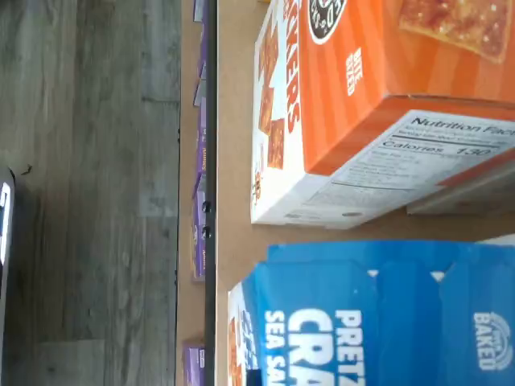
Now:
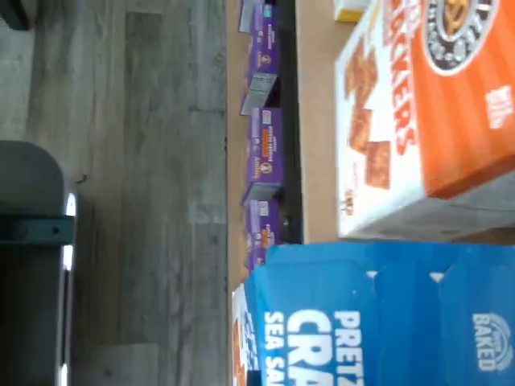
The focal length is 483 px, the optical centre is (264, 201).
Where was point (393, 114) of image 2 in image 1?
[286, 90]
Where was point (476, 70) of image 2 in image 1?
[340, 34]
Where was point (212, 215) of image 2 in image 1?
[164, 207]
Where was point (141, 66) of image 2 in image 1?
[92, 53]
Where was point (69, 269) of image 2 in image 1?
[3, 263]
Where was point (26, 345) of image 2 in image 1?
out of view
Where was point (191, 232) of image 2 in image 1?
[142, 225]
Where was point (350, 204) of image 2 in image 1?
[258, 187]
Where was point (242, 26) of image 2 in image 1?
[196, 15]
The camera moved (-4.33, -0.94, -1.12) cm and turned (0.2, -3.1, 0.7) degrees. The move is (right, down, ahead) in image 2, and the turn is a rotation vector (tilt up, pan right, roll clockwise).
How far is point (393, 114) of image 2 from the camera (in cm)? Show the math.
Match in image 1: (286, 90)
Lens distortion: small
Without the rotation = (286, 90) rotated by (-0.2, 3.1, -0.7) degrees = (311, 91)
Shift in x = 311 - 393 = -82 px
Pixels from centre = 311 - 264 = 47 px
Depth = (focal length * move right - pixels from centre * move ahead) / shift = (483 * (-4.33) - 47 * (-1.12)) / (-82) = (-2091.39 - (-52.64)) / (-82) = -2038.75 / (-82) = 24.9 cm
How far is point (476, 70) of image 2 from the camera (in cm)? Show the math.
Match in image 1: (340, 34)
Lens distortion: small
Without the rotation = (340, 34) rotated by (-0.2, 3.1, -0.7) degrees = (365, 33)
Shift in x = 365 - 476 = -111 px
Pixels from centre = 365 - 264 = 101 px
Depth = (focal length * move right - pixels from centre * move ahead) / shift = (483 * (-4.33) - 101 * (-1.12)) / (-111) = (-2091.39 - (-113.12)) / (-111) = -1978.27 / (-111) = 17.8 cm
